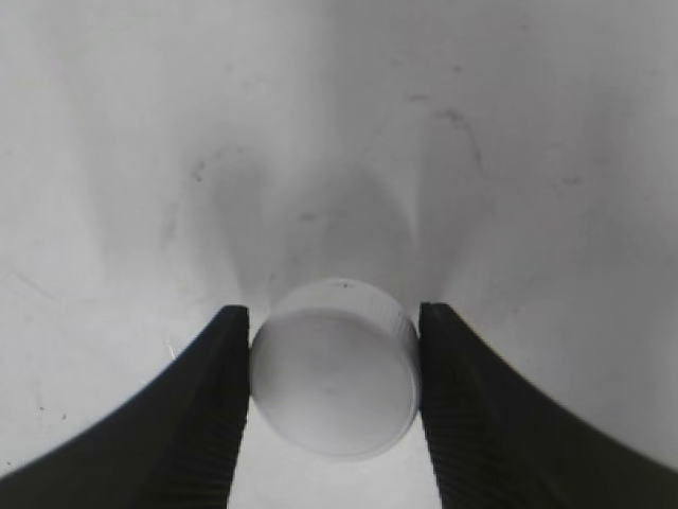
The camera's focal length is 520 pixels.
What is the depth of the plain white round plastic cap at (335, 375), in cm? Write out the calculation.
Physical size: about 4.0 cm
Opposite edges: (335, 279), (335, 459)
Size in the image = 459 - 279 = 180 px
Distance = focal length * physical size / size in the image = 520 * 4.0 / 180 = 11.6 cm
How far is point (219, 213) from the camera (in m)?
0.125
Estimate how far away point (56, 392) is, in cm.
14.6
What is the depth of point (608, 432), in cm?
13.1
